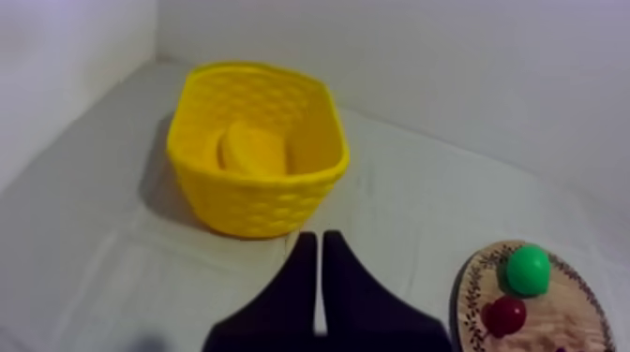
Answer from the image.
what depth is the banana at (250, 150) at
The depth is 0.52 m.
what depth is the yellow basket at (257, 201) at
The depth is 0.35 m.
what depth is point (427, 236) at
The depth is 0.50 m.
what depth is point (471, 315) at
The depth is 0.40 m.
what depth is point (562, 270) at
The depth is 0.50 m.
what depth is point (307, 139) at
The depth is 0.50 m.
